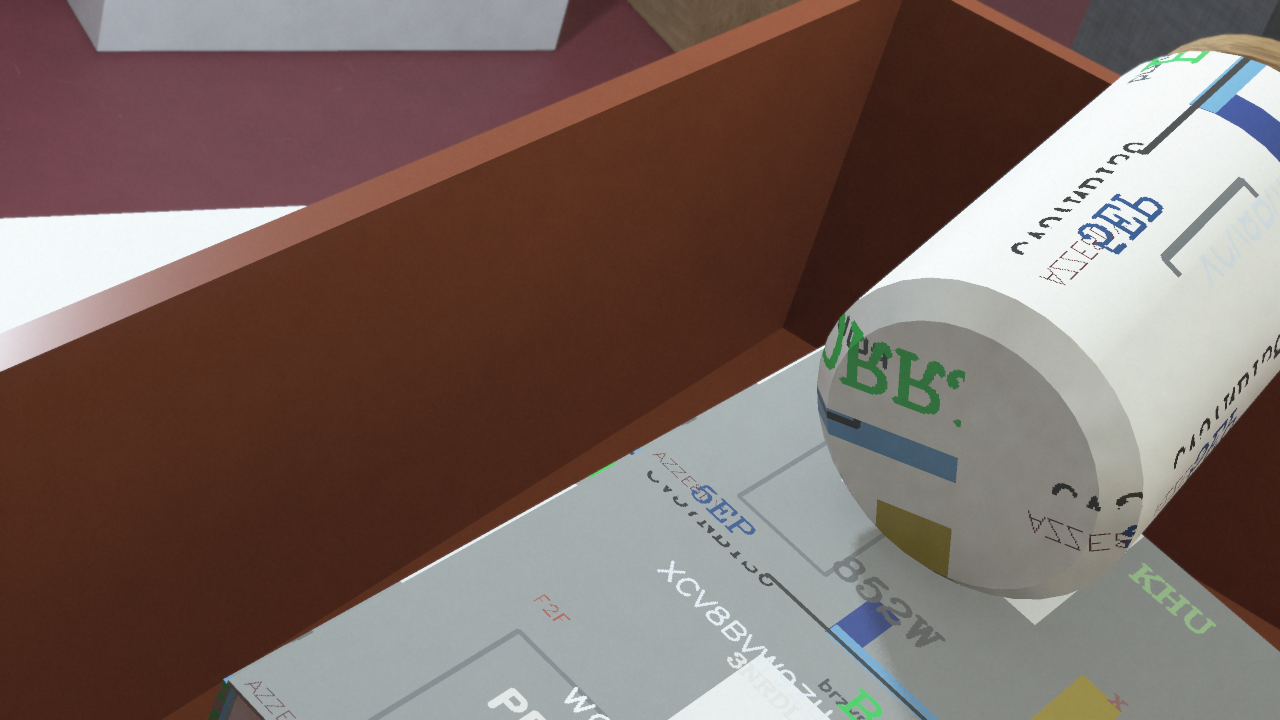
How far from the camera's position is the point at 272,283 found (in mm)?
413

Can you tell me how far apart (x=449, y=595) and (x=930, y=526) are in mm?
99

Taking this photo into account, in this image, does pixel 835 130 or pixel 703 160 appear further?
pixel 835 130

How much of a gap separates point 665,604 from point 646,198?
0.143 m

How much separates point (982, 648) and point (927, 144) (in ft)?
0.692

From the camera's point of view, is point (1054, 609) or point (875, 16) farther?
point (875, 16)

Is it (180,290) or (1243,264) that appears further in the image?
(1243,264)

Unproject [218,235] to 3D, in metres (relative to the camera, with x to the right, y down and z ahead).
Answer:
(-0.120, -0.035, 0.629)

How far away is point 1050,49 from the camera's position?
58.6 centimetres

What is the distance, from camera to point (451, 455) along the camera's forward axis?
0.517 m

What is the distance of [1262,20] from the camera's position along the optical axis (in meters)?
2.102

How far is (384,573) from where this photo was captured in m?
0.521

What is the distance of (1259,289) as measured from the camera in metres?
0.443

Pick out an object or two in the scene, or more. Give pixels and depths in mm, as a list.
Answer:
- jar [1072, 332]: 403 mm

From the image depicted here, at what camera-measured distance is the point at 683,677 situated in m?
0.405

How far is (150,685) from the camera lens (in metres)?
0.455

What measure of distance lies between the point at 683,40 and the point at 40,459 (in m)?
2.234

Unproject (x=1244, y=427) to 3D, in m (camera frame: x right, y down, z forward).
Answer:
(0.161, 0.018, 0.590)
